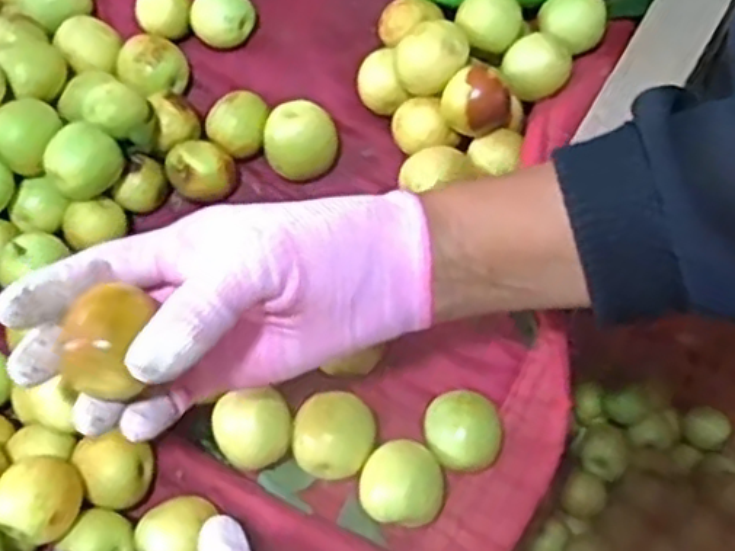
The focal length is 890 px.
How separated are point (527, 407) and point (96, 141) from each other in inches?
10.79

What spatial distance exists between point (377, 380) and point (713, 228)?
19.0 centimetres

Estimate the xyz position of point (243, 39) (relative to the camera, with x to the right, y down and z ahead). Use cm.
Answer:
(-7.7, -14.7, 55.5)

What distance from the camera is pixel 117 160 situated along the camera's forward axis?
1.632 ft

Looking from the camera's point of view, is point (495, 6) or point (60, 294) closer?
point (60, 294)

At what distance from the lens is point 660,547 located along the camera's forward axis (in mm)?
645

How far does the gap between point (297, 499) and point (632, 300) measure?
7.40 inches

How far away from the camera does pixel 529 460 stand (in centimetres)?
43.8

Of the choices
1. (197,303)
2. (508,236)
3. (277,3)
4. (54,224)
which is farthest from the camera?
(277,3)

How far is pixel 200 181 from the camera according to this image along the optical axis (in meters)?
0.513

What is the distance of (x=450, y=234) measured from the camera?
14.48 inches

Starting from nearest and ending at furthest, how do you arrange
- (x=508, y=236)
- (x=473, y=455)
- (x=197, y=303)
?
1. (x=197, y=303)
2. (x=508, y=236)
3. (x=473, y=455)

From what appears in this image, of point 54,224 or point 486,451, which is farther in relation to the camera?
point 54,224

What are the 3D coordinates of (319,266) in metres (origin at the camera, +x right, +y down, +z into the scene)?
(-0.019, -0.003, 0.347)

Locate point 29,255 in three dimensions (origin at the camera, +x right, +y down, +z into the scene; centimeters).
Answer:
(-18.4, -1.1, 48.3)

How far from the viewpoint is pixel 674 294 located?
14.49 inches

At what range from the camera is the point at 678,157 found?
0.351 meters

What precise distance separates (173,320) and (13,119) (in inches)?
8.98

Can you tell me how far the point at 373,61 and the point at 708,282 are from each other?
26.0cm

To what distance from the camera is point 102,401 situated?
1.170 feet

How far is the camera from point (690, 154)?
35.1 cm

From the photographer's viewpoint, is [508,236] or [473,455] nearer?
[508,236]

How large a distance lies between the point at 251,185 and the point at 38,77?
0.447 ft
